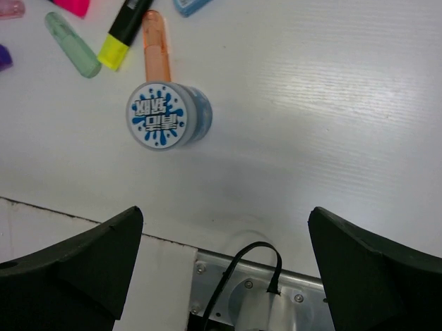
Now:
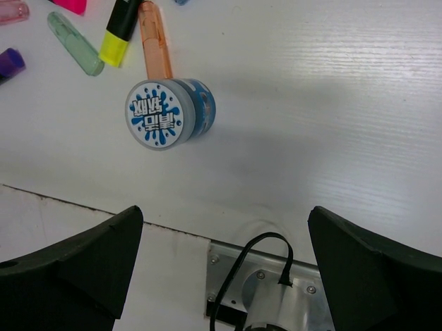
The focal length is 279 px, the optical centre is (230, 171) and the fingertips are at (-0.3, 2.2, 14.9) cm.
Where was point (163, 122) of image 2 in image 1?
[166, 123]
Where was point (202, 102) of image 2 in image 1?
[202, 108]
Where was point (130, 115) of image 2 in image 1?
[131, 115]
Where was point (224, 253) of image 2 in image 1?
[212, 262]
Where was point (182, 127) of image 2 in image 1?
[185, 128]
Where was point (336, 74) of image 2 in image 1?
[327, 91]
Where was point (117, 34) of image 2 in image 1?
[119, 38]
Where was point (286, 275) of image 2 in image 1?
[274, 283]
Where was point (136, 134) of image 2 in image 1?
[135, 134]
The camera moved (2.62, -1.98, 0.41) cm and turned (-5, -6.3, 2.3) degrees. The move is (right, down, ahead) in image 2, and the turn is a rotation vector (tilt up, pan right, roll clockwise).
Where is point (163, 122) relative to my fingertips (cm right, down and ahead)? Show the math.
Match in image 1: (166, 123)
Lens distortion: small
With the camera's turn undone = (166, 123) rotated by (5, 6.3, -2.3) degrees = (194, 101)
Shift in x = 194 - 163 = 31 px
Pixels from centre = 194 - 230 = -36 px
Depth = (focal length * move right - pixels from centre * move ahead) / shift = (279 * 2.62 - (-36) * 0.41) / 31 = (730.98 - (-14.76)) / 31 = 745.74 / 31 = 24.1 cm
Right of the camera = (x - centre x) * depth / focal length = (163 - 230) * 24.1 / 279 = -5.8 cm
Down from the camera = (y - centre y) * depth / focal length = (122 - 171) * 24.1 / 279 = -4.2 cm
Offset = (right, down, depth) - fingertips = (-5.8, -4.2, 24.1) - (-0.3, 2.2, 14.9) = (-5.5, -6.4, 9.2) cm
Between the fingers? no
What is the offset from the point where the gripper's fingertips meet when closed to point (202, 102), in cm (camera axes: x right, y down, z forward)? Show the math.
Match in image 1: (202, 108)
Lens distortion: small
With the camera's turn undone = (202, 108) rotated by (5, 6.3, -2.3) degrees = (229, 83)
Shift in x = 229 - 202 = 27 px
Pixels from centre = 229 - 230 = -1 px
Depth = (focal length * move right - pixels from centre * move ahead) / shift = (279 * 2.62 - (-1) * 0.41) / 27 = (730.98 - (-0.41)) / 27 = 731.39 / 27 = 27.1 cm
Right of the camera = (x - centre x) * depth / focal length = (202 - 230) * 27.1 / 279 = -2.7 cm
Down from the camera = (y - centre y) * depth / focal length = (102 - 171) * 27.1 / 279 = -6.7 cm
Offset = (right, down, depth) - fingertips = (-2.7, -6.7, 27.1) - (-0.3, 2.2, 14.9) = (-2.4, -8.9, 12.2) cm
Between the fingers? no
